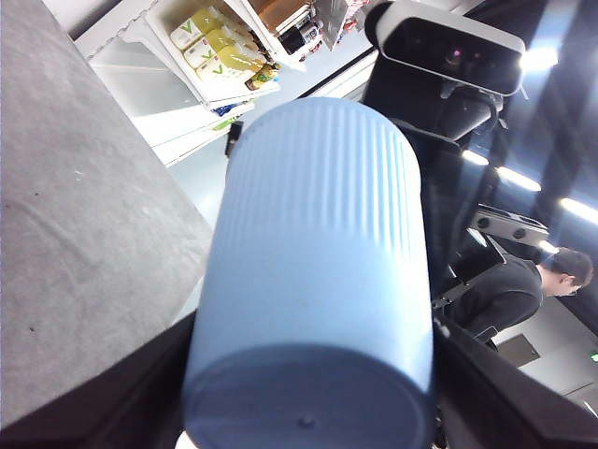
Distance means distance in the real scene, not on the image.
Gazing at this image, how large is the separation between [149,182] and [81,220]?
23.8 centimetres

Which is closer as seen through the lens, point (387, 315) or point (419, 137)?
point (387, 315)

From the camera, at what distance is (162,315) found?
62.2cm

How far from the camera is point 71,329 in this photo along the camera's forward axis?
468 millimetres

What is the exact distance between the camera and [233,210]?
112mm

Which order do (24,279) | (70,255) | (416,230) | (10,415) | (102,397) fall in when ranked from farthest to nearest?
1. (70,255)
2. (24,279)
3. (10,415)
4. (416,230)
5. (102,397)

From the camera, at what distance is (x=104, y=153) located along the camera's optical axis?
0.725 m

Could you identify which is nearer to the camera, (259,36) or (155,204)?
(155,204)

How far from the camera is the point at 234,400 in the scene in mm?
89

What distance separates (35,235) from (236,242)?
493 mm

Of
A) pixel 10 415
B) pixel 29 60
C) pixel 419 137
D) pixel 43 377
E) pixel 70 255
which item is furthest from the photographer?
pixel 29 60

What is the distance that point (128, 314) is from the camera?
1.840ft

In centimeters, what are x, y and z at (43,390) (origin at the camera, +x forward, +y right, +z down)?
(40.1, -25.2, 15.7)

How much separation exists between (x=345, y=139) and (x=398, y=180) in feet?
0.063

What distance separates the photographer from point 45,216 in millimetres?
524

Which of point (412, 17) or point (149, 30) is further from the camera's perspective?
point (149, 30)

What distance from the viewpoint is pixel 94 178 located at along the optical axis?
2.166 ft

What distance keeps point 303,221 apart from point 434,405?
0.050m

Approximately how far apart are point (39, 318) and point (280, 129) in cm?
43.4

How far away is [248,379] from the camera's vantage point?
85 millimetres

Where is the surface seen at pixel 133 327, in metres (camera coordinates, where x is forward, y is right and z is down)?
(0.555, -0.231, 0.135)

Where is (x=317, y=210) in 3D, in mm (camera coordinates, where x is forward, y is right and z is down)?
(101, 1, -3)

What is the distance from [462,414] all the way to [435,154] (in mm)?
124
